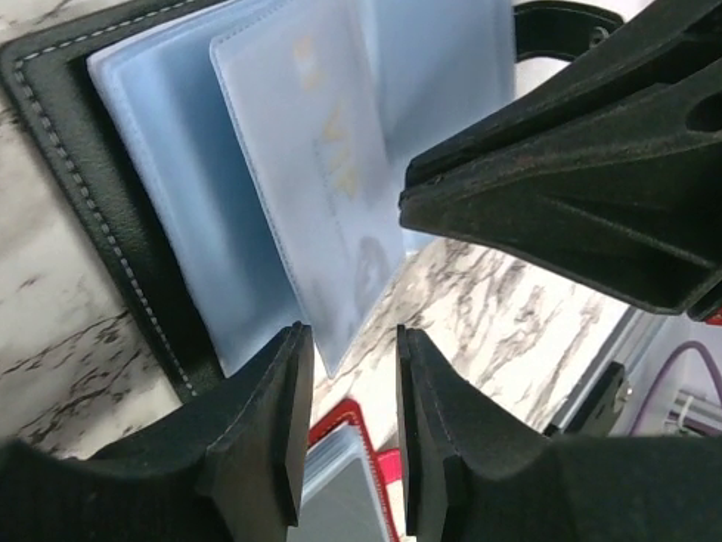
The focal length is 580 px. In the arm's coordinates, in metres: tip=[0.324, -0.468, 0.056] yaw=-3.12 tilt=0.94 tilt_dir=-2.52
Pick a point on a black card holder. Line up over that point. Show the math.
Black card holder: at (42, 74)
Going straight down, the gripper lands at: (321, 325)
Error right in the image ≈ -0.051 m
Error up in the image ≈ 0.067 m
Image right, in the arm's axes = (cos(yaw), sin(yaw)) = (cos(-3.12), sin(-3.12)) = (-1.000, -0.022)
Image up, in the arm's axes = (-sin(yaw), cos(yaw)) = (0.022, -1.000)
Move = error right × image right + error up × image up = -0.051 × (-1.000, -0.022) + 0.067 × (0.022, -1.000) = (0.052, -0.066) m
Target = tip + move = (0.324, -0.468) + (0.052, -0.066) = (0.376, -0.534) m
Length of the move = √(0.052² + (-0.066)²) = 0.084 m
Lined up to begin with (within 0.02 m)? 0.084 ≥ 0.02, so no
